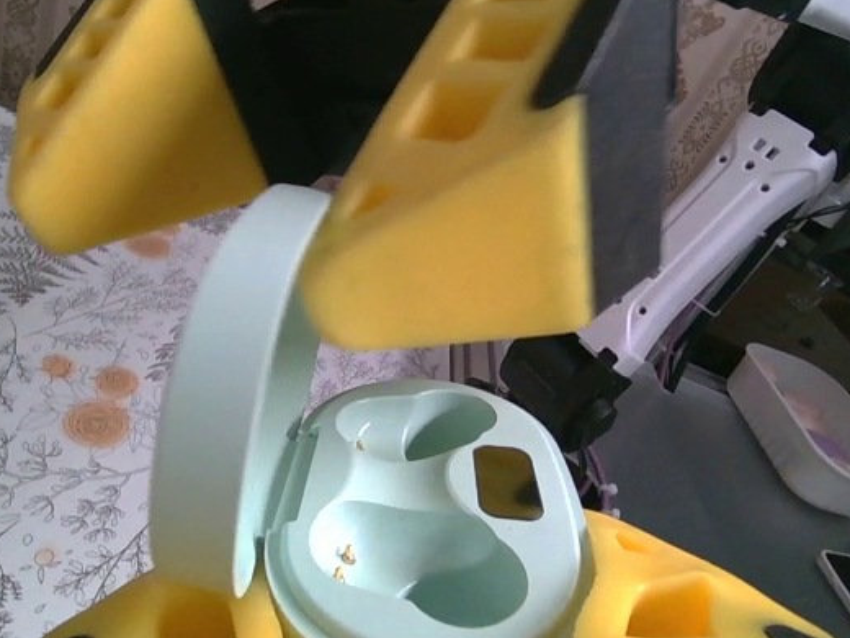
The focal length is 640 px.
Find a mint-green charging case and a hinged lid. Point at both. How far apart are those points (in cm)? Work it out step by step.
Mint-green charging case: at (424, 537), depth ≈ 7.8 cm
Hinged lid: at (219, 408), depth ≈ 6.4 cm
Difference in the image plane ≈ 2.7 cm
Depth difference = 7.8 - 6.4 = 1.4 cm
Straight-line distance = √(difference in the image plane² + depth difference²) = √(2.7² + 1.4²) = 3.0 cm
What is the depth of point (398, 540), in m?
0.078
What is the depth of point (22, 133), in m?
0.123
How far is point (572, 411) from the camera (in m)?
0.445
